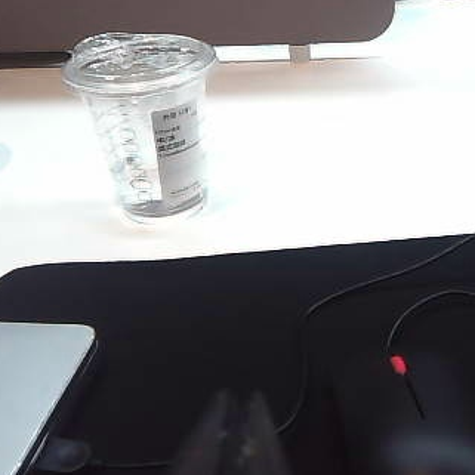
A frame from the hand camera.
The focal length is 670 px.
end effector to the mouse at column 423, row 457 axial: 0.09 meters
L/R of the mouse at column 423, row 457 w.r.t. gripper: Right
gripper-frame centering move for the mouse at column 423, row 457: Right by 0.05 meters, down by 0.13 meters
